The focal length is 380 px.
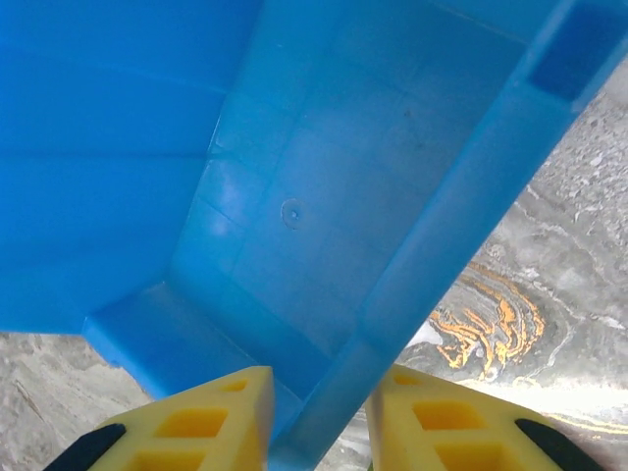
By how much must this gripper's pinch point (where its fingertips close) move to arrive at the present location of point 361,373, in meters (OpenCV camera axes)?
(0.008, -0.008, -0.016)

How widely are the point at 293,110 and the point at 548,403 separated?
0.571ft

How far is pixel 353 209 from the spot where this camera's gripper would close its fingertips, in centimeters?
10.3

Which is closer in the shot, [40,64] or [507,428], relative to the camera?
[507,428]

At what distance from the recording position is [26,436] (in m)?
0.399

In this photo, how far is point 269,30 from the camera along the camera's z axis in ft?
0.603

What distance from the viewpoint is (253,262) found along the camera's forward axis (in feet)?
0.708

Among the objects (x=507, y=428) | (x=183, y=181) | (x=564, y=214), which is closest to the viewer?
(x=507, y=428)

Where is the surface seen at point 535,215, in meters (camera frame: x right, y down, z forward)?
(0.088, -0.008, 0.152)

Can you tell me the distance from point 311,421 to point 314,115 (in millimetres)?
137

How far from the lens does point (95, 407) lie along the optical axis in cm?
32.8

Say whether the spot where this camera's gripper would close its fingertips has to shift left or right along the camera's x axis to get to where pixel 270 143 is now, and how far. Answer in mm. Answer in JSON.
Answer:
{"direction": "left", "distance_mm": 24}

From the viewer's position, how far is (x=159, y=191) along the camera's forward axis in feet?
0.662

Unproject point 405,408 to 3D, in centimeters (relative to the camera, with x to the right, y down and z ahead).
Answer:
(1.6, 3.1, 6.8)

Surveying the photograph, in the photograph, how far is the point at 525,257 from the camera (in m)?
0.157

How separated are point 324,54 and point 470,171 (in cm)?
13.4

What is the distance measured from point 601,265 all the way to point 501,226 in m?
0.038

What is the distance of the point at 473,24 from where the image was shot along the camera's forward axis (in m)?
0.145

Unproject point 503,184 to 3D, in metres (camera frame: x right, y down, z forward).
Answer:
(0.031, -0.008, 0.062)

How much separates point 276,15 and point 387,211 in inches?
4.20

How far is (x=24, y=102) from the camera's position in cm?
12.6

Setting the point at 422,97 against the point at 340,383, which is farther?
the point at 422,97

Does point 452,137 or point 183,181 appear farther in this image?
point 183,181

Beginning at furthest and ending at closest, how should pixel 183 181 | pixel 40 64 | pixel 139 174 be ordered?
pixel 183 181 > pixel 139 174 > pixel 40 64

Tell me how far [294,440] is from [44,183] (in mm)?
137

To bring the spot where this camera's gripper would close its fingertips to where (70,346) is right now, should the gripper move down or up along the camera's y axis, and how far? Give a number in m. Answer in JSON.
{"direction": "down", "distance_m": 0.061}

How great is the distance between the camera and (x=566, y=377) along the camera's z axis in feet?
0.518
